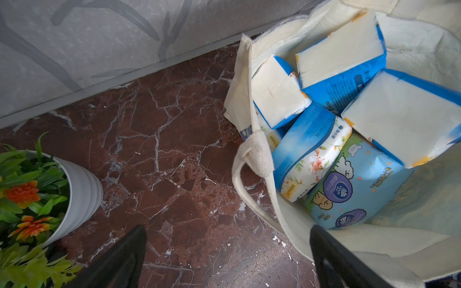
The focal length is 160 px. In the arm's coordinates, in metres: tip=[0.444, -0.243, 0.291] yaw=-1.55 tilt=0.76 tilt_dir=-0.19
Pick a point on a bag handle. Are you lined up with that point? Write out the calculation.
Bag handle: pixel (253, 153)
Where the gripper would land, going straight down: (205, 203)
Gap right in the picture ≈ 0.026 m
Gap up in the picture ≈ 0.053 m
Picture right, in the arm's axes = (cos(yaw), sin(yaw)) = (cos(-1.55), sin(-1.55)) = (0.021, -1.000)
Picture up, in the arm's axes = (-sin(yaw), cos(yaw)) = (1.000, 0.021)
Move = gap right · picture right + gap up · picture up = 0.026 · (0.021, -1.000) + 0.053 · (1.000, 0.021) = (0.054, -0.025) m
Target = tip + move = (0.444, -0.243) + (0.054, -0.025) = (0.498, -0.268) m
Distance to move = √(0.054² + (-0.025)²) = 0.060 m
Lined up (within 0.02 m)? 0.060 ≥ 0.02, so no
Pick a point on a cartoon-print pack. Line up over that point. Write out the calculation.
Cartoon-print pack: pixel (364, 178)
Where the gripper would land, going straight down: (205, 203)
Gap right in the picture ≈ 0.190 m
Gap up in the picture ≈ 0.038 m
Picture right, in the arm's axes = (cos(yaw), sin(yaw)) = (cos(-1.55), sin(-1.55)) = (0.021, -1.000)
Picture up, in the arm's axes = (-sin(yaw), cos(yaw)) = (1.000, 0.021)
Move = gap right · picture right + gap up · picture up = 0.190 · (0.021, -1.000) + 0.038 · (1.000, 0.021) = (0.042, -0.189) m
Target = tip + move = (0.444, -0.243) + (0.042, -0.189) = (0.486, -0.432) m
Distance to move = √(0.042² + (-0.189)²) = 0.194 m
Lined up already (within 0.02 m)? 0.194 ≥ 0.02, so no
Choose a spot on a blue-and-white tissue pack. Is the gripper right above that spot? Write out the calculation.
Blue-and-white tissue pack: pixel (338, 64)
Where the gripper would land, going straight down: (205, 203)
Gap right in the picture ≈ 0.144 m
Gap up in the picture ≈ 0.165 m
Picture right, in the arm's axes = (cos(yaw), sin(yaw)) = (cos(-1.55), sin(-1.55)) = (0.021, -1.000)
Picture up, in the arm's axes = (-sin(yaw), cos(yaw)) = (1.000, 0.021)
Move = gap right · picture right + gap up · picture up = 0.144 · (0.021, -1.000) + 0.165 · (1.000, 0.021) = (0.168, -0.141) m
Target = tip + move = (0.444, -0.243) + (0.168, -0.141) = (0.612, -0.384) m
Distance to move = √(0.168² + (-0.141)²) = 0.219 m
Lined up (within 0.02 m)? 0.219 ≥ 0.02, so no
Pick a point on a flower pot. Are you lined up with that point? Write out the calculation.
Flower pot: pixel (85, 198)
Where the gripper would land, going straight down: (205, 203)
Gap right in the picture ≈ -0.189 m
Gap up in the picture ≈ 0.014 m
Picture right, in the arm's axes = (cos(yaw), sin(yaw)) = (cos(-1.55), sin(-1.55)) = (0.021, -1.000)
Picture up, in the arm's axes = (-sin(yaw), cos(yaw)) = (1.000, 0.021)
Move = gap right · picture right + gap up · picture up = -0.189 · (0.021, -1.000) + 0.014 · (1.000, 0.021) = (0.010, 0.189) m
Target = tip + move = (0.444, -0.243) + (0.010, 0.189) = (0.454, -0.054) m
Distance to move = √(0.010² + 0.189²) = 0.189 m
Lined up (within 0.02 m)? 0.189 ≥ 0.02, so no
